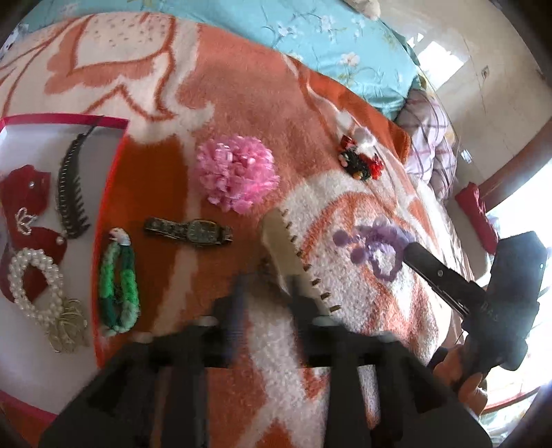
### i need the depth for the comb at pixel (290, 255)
It's 17.0 cm away.

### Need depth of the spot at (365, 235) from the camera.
The camera is 18.0 cm from the spot at (365, 235).

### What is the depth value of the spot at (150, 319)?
Estimated at 14.3 cm.

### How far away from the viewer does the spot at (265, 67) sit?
It's about 35.5 cm away.

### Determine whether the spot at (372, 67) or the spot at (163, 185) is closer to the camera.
the spot at (163, 185)

